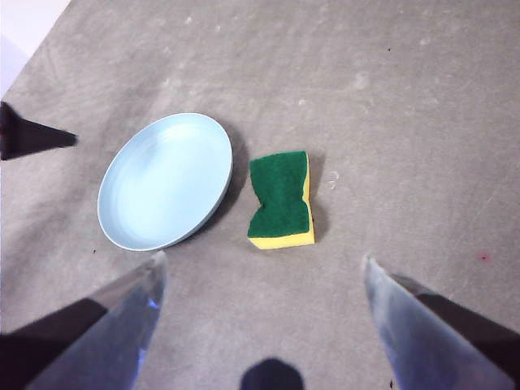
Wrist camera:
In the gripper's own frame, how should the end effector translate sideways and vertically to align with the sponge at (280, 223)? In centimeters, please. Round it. right by 1, down by 9
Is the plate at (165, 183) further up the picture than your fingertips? yes
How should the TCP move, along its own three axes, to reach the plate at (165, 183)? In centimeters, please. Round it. left by 14, down by 9, forward by 35
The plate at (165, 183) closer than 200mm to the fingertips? no
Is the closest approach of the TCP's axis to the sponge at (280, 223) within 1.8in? no
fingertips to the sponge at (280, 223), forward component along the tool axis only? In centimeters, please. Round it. 22
